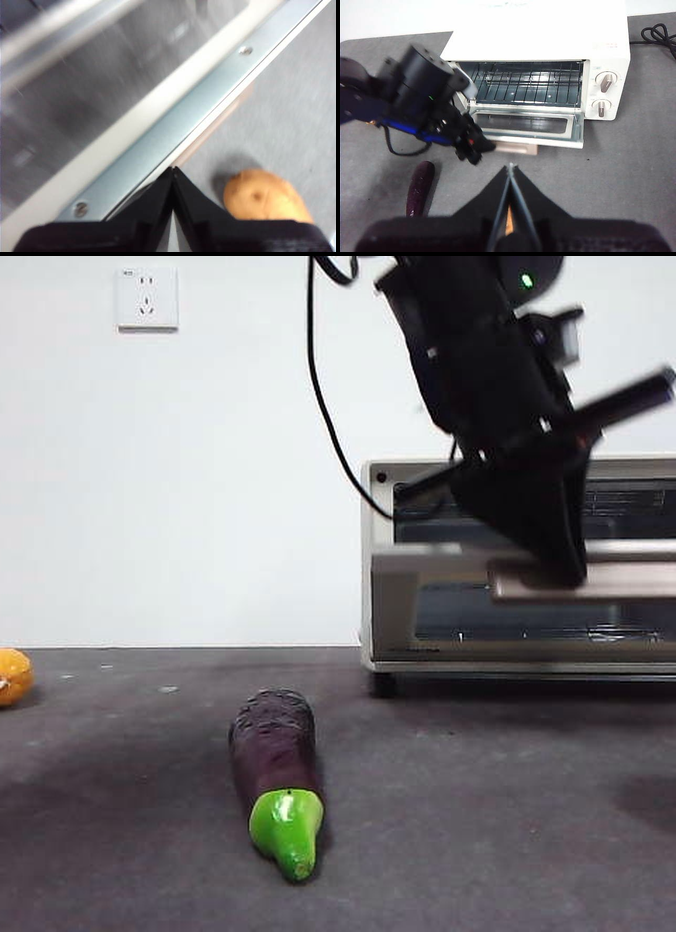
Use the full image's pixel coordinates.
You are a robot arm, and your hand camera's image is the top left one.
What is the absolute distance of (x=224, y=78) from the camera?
14.3 centimetres

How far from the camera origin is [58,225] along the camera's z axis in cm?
5.7

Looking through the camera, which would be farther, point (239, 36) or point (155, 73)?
point (155, 73)

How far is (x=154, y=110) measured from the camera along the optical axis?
0.144 meters

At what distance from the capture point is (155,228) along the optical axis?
7.8cm

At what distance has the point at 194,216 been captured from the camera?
3.14 inches

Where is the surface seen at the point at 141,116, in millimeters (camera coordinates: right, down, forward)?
(-19, -6, 143)

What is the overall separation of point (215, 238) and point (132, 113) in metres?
0.104

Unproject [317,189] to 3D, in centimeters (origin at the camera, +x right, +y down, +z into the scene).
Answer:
(16.2, 7.0, 26.7)

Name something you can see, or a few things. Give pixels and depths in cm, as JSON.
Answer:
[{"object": "potato", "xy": [265, 197], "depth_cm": 20.1}]

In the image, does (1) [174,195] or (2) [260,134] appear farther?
(2) [260,134]

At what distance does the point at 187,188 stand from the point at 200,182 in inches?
5.84

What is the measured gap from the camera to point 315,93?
0.288 m

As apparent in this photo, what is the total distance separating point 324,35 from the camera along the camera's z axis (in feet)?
1.008

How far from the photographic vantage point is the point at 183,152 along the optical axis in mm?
132

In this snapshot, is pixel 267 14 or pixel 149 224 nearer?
pixel 149 224

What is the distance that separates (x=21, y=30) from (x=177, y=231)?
197mm

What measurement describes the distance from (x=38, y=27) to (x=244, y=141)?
22.3 centimetres
